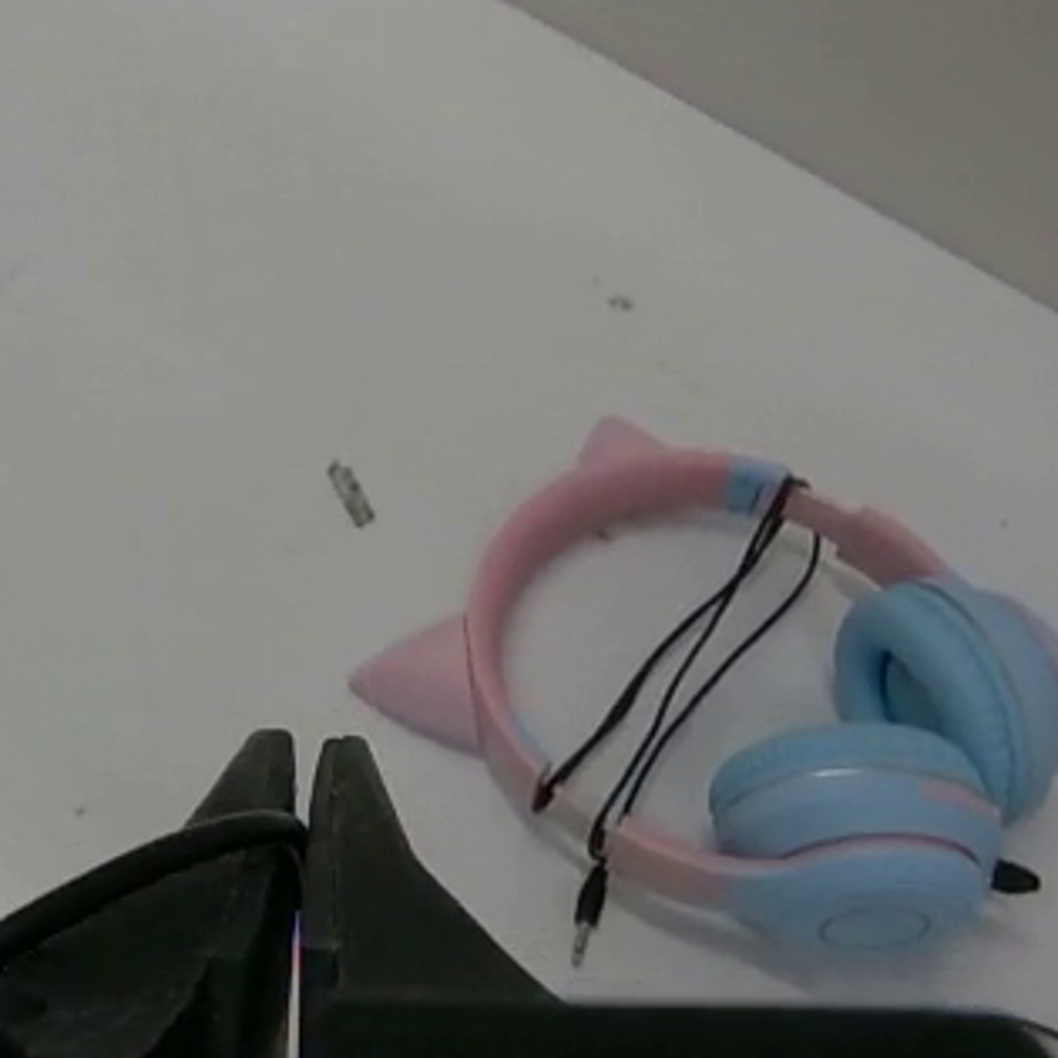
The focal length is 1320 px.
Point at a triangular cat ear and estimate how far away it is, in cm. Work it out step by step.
Pixel: (414, 680)
Edge pixels: (362, 696), (469, 683)
Size in the image = √((469 − 362)² + (696 − 683)²) = 108 px
Physical size ≈ 3.9 cm
Distance from the camera = focal length × physical size ÷ size in the image = 1320 × 3.9 ÷ 108 = 47.7 cm
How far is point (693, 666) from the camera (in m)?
0.491
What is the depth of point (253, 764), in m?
0.128
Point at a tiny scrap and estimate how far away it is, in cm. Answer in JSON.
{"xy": [347, 488], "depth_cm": 51.6}
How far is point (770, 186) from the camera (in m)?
0.640
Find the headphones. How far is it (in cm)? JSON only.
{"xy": [861, 824], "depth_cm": 38.9}
